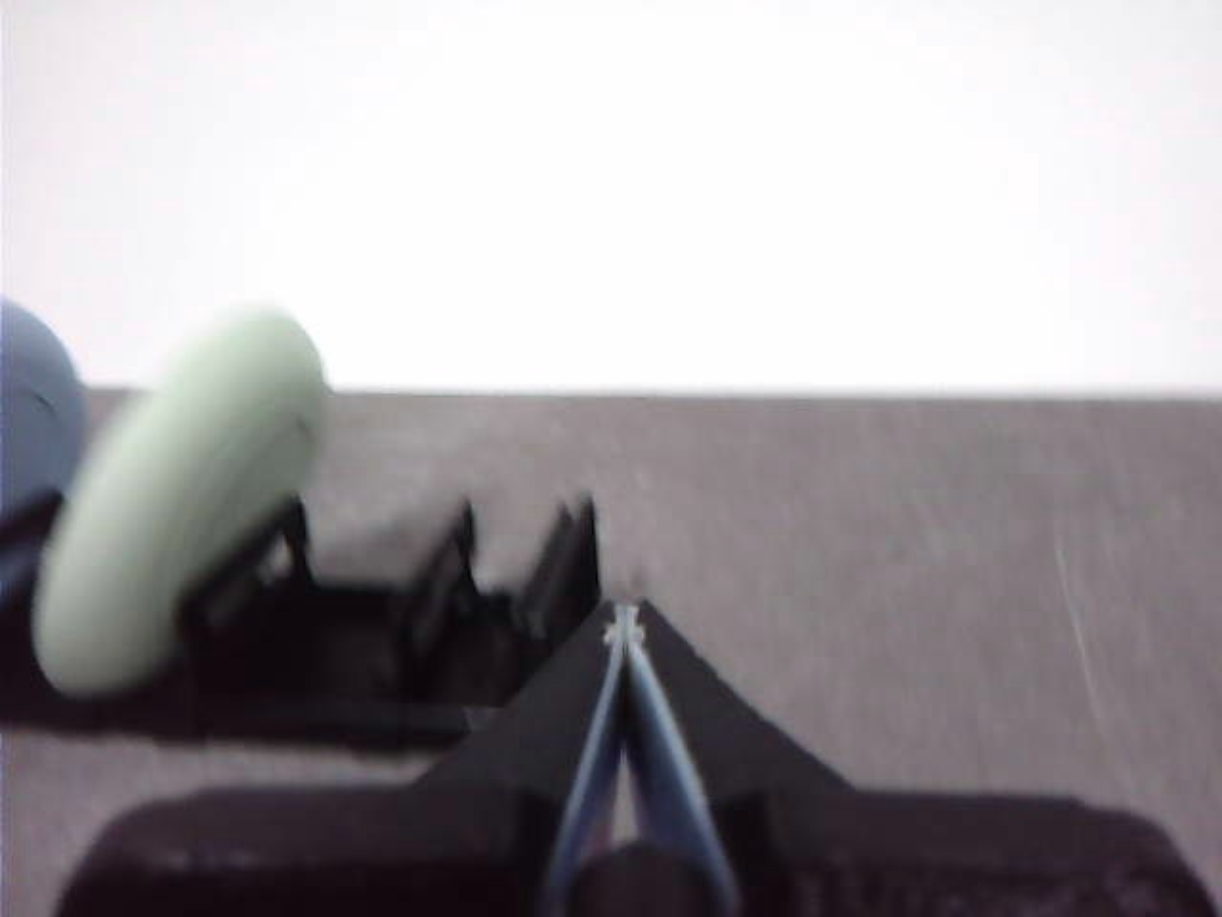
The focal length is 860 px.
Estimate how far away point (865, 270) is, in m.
0.742
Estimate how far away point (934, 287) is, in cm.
74.1
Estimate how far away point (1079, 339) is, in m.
0.744
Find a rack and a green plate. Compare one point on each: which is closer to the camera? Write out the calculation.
Rack: pixel (411, 619), depth ≈ 38.7 cm
Green plate: pixel (178, 497), depth ≈ 33.9 cm
Compare the depths: 33.9 < 38.7
Answer: green plate
